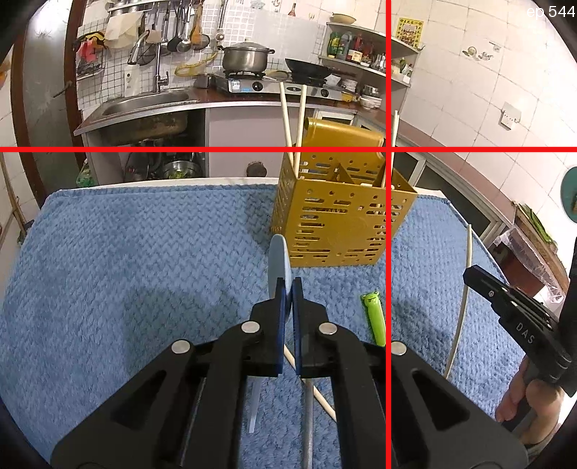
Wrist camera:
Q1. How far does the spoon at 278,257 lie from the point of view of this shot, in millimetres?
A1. 136 millimeters

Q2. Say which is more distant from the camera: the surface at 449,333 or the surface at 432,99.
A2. The surface at 432,99

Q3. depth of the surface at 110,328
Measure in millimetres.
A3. 169 millimeters

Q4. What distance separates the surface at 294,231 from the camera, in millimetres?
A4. 238 millimeters

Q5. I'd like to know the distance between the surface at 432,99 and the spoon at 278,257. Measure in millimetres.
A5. 1778 millimeters

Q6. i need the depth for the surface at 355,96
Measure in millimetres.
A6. 1421 millimeters

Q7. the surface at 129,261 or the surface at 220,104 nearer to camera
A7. The surface at 129,261

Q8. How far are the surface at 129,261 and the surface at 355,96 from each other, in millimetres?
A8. 1741 millimeters

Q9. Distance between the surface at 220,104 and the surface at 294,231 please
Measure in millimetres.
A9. 841 millimeters

